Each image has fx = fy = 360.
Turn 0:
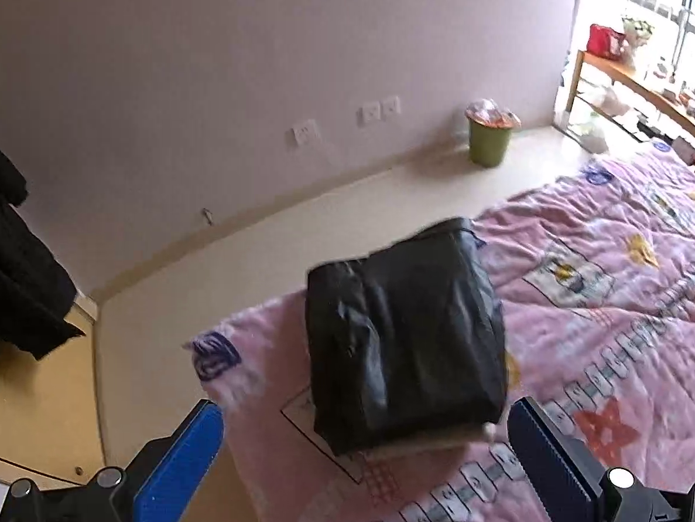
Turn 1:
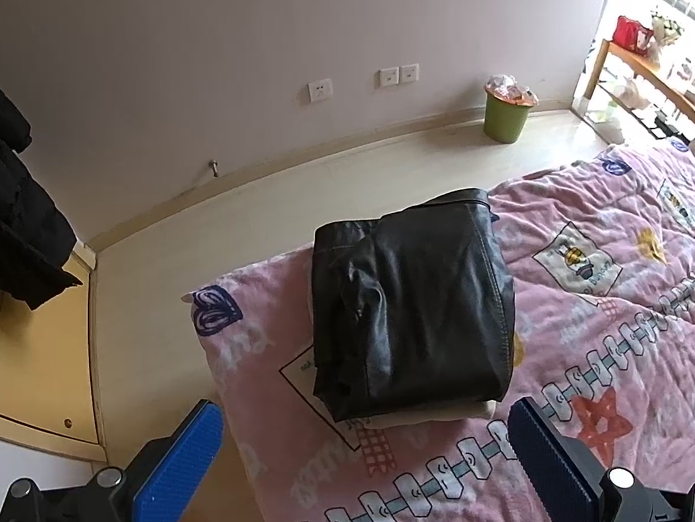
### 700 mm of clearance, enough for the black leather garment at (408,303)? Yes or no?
yes

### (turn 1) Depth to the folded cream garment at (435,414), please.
I'd estimate 484 mm.

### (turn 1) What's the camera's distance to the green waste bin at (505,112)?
Its depth is about 1346 mm.

